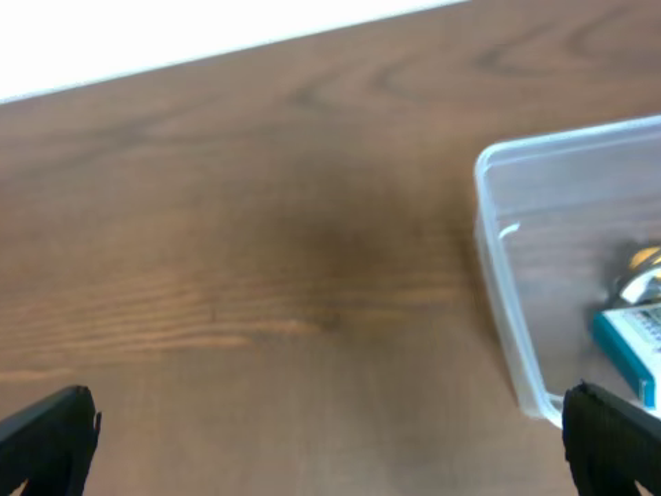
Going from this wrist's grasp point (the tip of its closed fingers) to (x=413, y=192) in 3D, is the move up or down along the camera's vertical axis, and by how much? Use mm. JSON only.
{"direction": "up", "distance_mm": 86}

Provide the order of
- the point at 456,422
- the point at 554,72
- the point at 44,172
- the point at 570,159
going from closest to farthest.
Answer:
the point at 570,159, the point at 456,422, the point at 554,72, the point at 44,172

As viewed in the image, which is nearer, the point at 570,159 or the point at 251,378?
the point at 570,159

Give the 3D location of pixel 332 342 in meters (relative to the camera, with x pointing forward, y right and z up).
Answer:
(0.369, 0.002, -0.078)

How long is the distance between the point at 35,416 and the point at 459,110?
0.442m

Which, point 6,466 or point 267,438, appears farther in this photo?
point 267,438

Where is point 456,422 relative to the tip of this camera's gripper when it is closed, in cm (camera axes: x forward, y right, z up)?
(23.3, 9.2, -9.6)

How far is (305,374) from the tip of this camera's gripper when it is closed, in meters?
0.276

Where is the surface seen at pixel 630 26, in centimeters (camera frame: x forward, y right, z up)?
(45.6, 31.5, 23.2)

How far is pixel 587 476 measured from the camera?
0.083 m

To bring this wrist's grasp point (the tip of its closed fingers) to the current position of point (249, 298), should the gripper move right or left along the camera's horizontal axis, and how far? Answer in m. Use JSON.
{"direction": "left", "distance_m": 0.073}

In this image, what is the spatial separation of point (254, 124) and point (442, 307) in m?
0.275

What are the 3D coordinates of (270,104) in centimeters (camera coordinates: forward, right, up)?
(48.8, -6.5, 15.6)

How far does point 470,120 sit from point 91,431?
42.9 cm

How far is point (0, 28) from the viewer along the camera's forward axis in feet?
1.571

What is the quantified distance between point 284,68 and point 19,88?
1.072 feet

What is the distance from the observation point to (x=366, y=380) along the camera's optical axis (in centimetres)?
35.2

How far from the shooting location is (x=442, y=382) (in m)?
0.341

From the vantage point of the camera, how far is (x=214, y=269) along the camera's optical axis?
416mm

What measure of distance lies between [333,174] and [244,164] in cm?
9.5

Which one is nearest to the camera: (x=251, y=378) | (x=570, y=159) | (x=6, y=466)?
(x=6, y=466)

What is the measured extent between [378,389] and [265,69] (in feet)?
1.216

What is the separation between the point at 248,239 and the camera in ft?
1.389

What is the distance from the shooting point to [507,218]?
15.32 inches

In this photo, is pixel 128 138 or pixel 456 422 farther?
pixel 128 138

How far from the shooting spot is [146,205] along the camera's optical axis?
1.503 feet

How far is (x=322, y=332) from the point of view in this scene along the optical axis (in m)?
0.373
